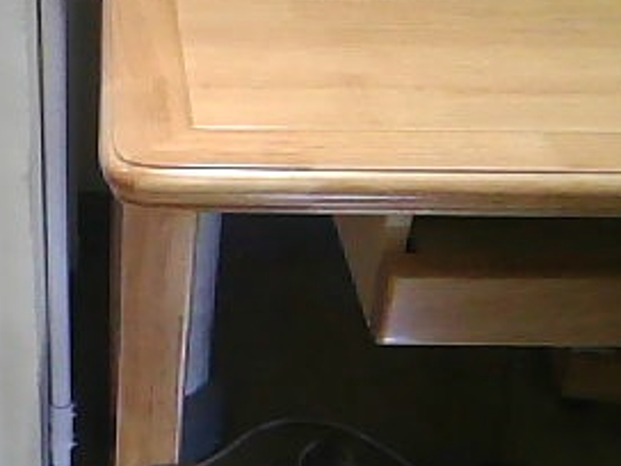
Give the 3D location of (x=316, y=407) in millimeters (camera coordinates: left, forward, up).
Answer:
(-8, 1528, -235)

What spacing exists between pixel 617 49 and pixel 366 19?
0.14 metres

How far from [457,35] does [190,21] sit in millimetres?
160

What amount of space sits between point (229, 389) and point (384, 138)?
933 mm

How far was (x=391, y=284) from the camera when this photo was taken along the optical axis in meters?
0.60

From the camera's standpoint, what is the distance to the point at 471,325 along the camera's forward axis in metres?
0.62

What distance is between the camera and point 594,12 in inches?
29.51

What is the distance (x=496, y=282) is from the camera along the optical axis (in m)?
0.61

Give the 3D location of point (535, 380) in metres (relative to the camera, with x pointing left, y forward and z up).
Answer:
(-0.305, 1.627, -0.205)

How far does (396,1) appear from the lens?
2.439 feet

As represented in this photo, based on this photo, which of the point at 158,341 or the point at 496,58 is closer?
the point at 158,341

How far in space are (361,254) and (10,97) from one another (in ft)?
1.11

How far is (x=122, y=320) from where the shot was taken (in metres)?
0.58

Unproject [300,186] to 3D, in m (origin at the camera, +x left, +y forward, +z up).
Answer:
(0.005, 0.549, 0.022)

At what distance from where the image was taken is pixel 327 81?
63.4 cm

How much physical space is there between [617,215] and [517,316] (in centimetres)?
7.5

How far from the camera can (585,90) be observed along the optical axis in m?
0.65

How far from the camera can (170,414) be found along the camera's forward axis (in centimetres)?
63.6

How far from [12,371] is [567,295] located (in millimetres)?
527
